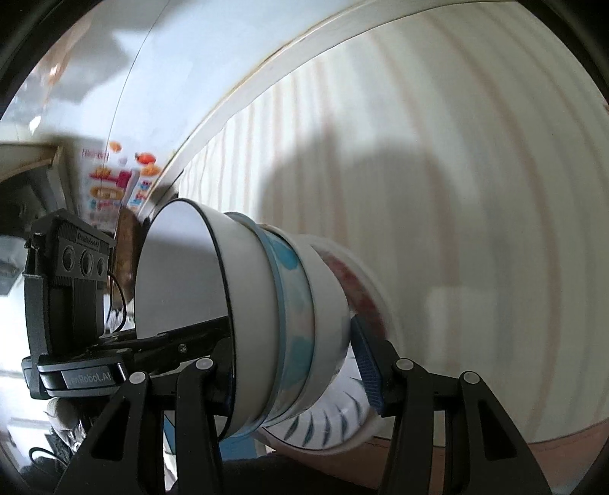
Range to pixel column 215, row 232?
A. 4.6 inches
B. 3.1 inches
B. 3.1 inches
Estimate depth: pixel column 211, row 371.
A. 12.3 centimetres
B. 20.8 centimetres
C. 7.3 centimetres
C. 7.3 centimetres
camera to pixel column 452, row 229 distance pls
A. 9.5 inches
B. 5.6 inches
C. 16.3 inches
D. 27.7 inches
B. 5.6 inches
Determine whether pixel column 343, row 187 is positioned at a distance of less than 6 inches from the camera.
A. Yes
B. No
B. No
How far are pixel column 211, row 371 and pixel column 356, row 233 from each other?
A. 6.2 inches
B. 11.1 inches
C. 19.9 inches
A. 6.2 inches
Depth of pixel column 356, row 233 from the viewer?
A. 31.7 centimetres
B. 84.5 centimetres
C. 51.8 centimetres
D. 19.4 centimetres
D. 19.4 centimetres
